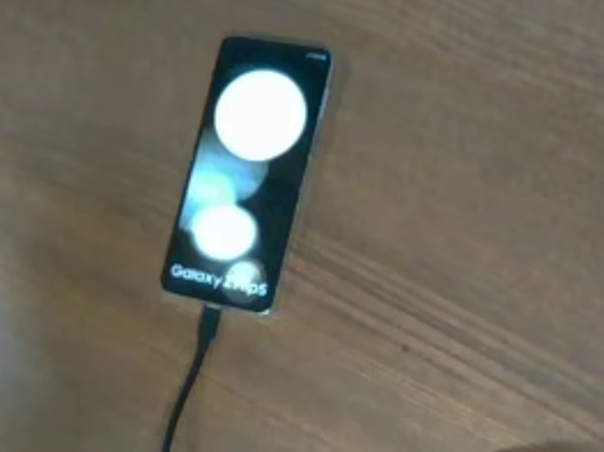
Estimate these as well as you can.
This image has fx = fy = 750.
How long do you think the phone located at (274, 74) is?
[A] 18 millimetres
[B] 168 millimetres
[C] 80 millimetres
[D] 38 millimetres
B
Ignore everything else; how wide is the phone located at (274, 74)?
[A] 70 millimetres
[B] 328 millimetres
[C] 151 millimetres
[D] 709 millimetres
A
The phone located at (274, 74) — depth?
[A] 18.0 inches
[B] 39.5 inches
A
